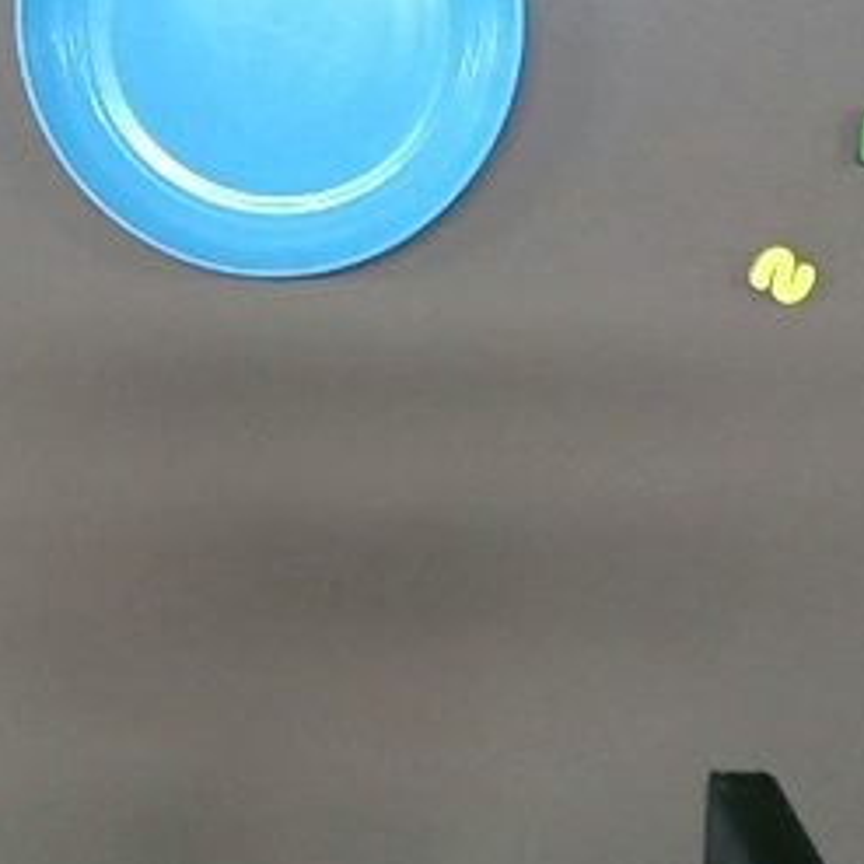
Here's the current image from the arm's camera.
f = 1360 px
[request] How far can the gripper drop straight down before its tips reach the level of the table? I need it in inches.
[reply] approximately 15.9 inches
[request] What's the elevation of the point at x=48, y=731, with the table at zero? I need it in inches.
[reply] approximately 0.0 inches
